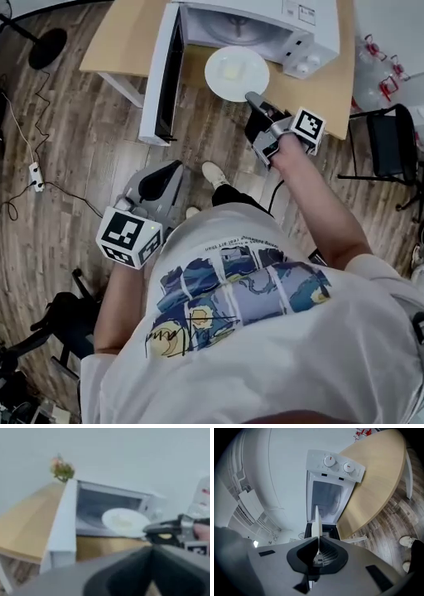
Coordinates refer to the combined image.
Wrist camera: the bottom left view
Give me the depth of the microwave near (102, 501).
Approx. 78.8 cm
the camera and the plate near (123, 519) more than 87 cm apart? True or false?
False
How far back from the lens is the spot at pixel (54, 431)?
Approx. 105.6 cm
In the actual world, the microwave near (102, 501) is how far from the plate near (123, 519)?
Approx. 43.2 cm
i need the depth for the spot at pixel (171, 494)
Approx. 137.8 cm
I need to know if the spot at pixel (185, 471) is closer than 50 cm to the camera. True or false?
False
